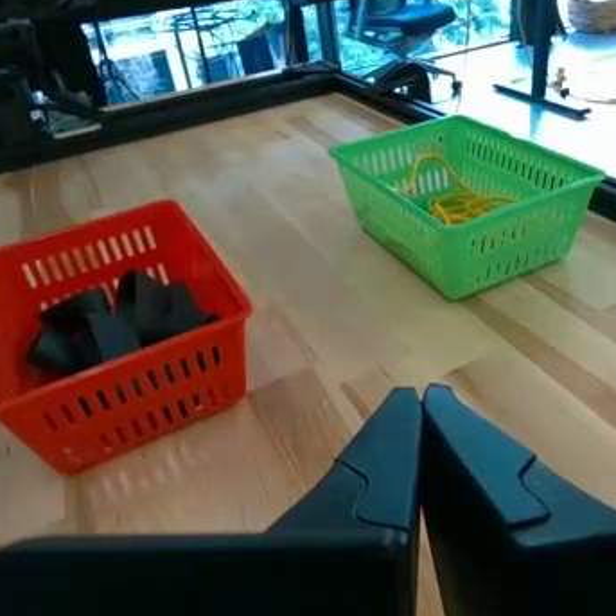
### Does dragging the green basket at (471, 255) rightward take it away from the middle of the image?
yes

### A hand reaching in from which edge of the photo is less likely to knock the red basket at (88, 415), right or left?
right

